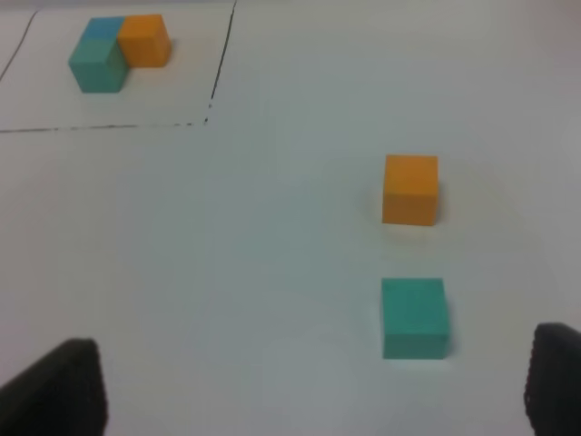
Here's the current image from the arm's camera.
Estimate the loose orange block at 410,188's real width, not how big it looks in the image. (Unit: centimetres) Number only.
4.0
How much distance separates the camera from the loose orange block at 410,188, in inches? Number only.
16.3
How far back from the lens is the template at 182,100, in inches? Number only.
21.9
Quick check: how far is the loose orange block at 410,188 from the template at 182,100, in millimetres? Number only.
263
